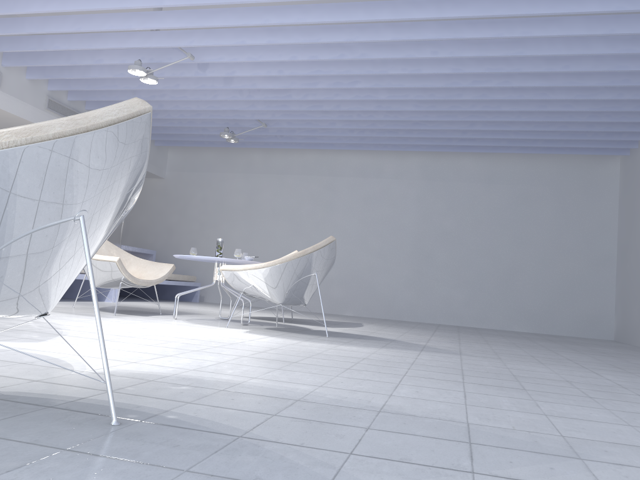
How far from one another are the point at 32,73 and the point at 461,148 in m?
5.51

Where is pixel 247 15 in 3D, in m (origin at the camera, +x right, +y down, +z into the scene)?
(-0.60, -1.84, 4.56)

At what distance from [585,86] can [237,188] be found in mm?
5478

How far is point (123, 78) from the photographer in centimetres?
604

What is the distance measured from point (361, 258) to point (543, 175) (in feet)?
9.50

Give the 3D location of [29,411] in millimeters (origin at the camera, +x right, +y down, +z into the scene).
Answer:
(-682, 402, 1302)

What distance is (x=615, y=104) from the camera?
5.79 m

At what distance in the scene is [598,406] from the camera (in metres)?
2.05

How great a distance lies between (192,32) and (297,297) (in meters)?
2.66

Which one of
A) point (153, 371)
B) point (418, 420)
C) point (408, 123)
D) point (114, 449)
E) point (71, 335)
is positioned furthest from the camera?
point (408, 123)

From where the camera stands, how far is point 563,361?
3725 millimetres

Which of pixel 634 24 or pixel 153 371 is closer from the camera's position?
pixel 153 371

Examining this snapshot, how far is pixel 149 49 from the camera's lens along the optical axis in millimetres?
5563

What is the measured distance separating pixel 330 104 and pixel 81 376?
524 cm

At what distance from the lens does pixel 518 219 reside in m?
8.00

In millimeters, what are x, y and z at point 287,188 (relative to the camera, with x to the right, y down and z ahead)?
(-516, -816, 8878)

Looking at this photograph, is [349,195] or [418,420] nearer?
[418,420]

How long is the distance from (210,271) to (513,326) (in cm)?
472

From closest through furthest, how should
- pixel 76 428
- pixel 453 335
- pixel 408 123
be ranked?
pixel 76 428, pixel 453 335, pixel 408 123

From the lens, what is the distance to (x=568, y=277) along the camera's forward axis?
7757 mm

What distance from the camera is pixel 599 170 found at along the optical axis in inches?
308

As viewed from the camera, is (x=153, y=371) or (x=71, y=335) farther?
(x=71, y=335)

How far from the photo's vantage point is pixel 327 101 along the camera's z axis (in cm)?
655
